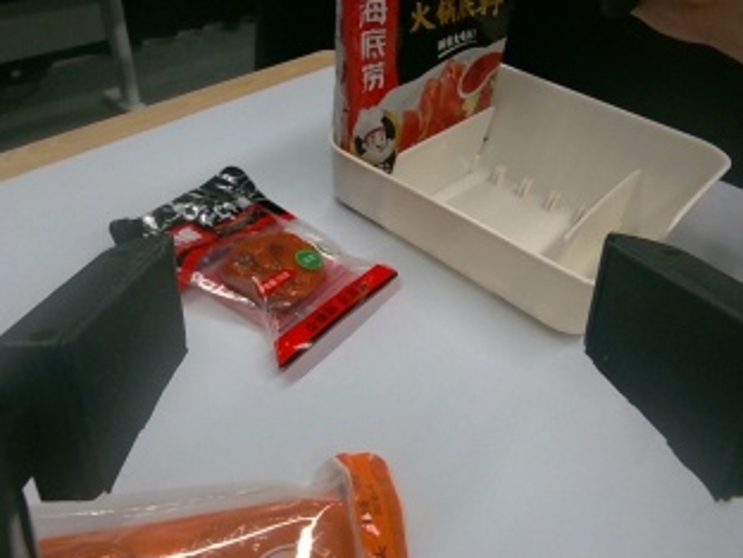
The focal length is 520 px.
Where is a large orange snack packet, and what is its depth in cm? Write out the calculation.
Location: (329, 530)
Opposite edges: (86, 512), (398, 512)
Size in the image = 398 - 86 = 312 px
Physical size ≈ 13.3 cm
Depth = focal length * physical size / size in the image = 520 * 13.3 / 312 = 22.2 cm
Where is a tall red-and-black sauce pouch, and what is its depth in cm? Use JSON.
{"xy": [417, 46], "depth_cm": 34.0}
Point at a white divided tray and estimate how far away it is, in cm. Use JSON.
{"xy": [553, 172], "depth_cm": 40.3}
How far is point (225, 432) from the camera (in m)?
0.25
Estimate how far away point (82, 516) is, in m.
0.22
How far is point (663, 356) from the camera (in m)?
0.08
